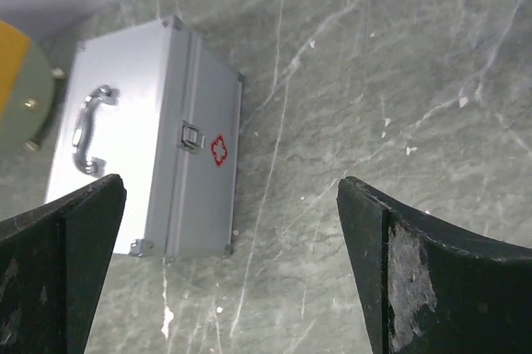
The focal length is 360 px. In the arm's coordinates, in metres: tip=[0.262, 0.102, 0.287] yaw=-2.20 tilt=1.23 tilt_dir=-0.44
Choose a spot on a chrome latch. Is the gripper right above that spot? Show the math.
Chrome latch: at (191, 137)
Where the gripper would land: (367, 223)
Error right in the picture: about -0.153 m
Error up in the picture: about 0.088 m
Picture right, in the arm's axes = (cos(yaw), sin(yaw)) = (cos(-2.20), sin(-2.20)) = (-0.589, -0.808)
Picture up, in the arm's axes = (-sin(yaw), cos(yaw)) = (0.808, -0.589)
Move = error right * picture right + error up * picture up = -0.153 * (-0.589, -0.808) + 0.088 * (0.808, -0.589) = (0.161, 0.072) m
Goal = tip + move = (0.262, 0.102) + (0.161, 0.072) = (0.423, 0.174) m
Distance to move = sqrt(0.161^2 + 0.072^2) = 0.176 m
Lined up (within 0.02 m)? 0.176 >= 0.02, so no
